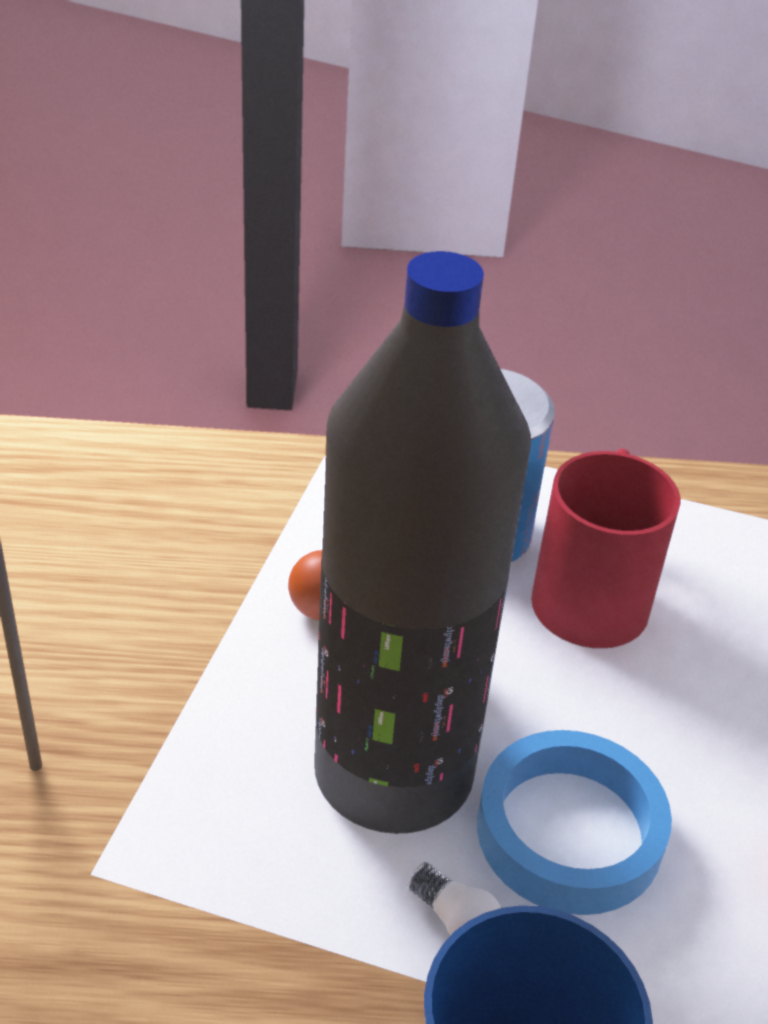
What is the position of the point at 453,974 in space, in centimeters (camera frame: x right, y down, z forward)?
(2.9, 19.0, 53.7)

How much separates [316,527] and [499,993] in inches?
14.29

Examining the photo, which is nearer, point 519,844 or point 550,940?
point 550,940

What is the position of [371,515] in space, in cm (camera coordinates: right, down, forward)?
(-0.5, 0.1, 54.3)

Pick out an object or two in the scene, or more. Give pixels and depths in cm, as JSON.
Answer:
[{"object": "mug", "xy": [601, 564], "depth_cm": 74.4}, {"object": "bottle", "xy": [416, 557], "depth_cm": 55.0}]

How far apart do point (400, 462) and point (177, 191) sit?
97.59 inches

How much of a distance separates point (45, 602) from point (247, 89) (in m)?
1.303

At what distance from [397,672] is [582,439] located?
5.685 ft

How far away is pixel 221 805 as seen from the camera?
27.10 inches

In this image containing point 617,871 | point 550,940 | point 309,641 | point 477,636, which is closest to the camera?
point 550,940

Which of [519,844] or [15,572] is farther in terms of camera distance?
[15,572]

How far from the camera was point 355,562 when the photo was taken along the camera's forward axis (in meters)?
0.567

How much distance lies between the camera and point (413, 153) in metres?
2.581

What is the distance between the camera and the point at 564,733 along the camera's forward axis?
707 millimetres

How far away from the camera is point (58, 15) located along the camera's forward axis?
355.9 cm

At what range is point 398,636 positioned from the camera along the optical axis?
1.912 feet

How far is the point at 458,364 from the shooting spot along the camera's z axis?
51.7cm

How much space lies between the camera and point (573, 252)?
2.767 m
